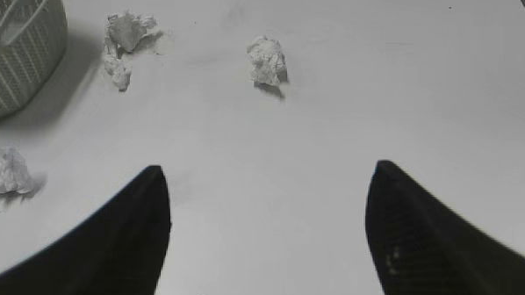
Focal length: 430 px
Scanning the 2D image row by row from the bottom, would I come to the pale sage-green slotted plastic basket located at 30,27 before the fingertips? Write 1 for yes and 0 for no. 0.
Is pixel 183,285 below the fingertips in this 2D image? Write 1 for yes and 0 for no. 1.
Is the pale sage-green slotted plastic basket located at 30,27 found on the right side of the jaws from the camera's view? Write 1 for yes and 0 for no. 0
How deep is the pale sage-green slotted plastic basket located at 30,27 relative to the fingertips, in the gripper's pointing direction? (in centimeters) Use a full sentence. In the gripper's forward direction, the gap from the tips to the pale sage-green slotted plastic basket located at 30,27 measures 24.2 cm.
